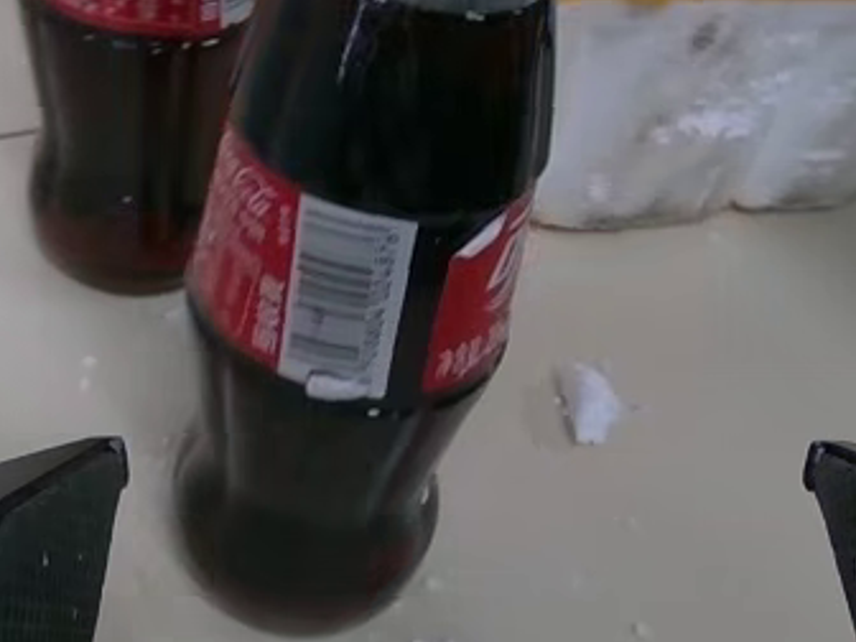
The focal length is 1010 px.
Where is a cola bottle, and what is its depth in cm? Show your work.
Location: (352, 284)
Edges: (216, 160), (522, 228)
Size in the image = sqrt((522 - 216)**2 + (228 - 160)**2) = 313 px
Physical size ~ 4.7 cm
Distance = focal length * physical size / size in the image = 1010 * 4.7 / 313 = 15.2 cm
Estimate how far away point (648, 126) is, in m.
0.303
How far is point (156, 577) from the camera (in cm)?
21.4
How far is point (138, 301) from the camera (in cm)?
26.9
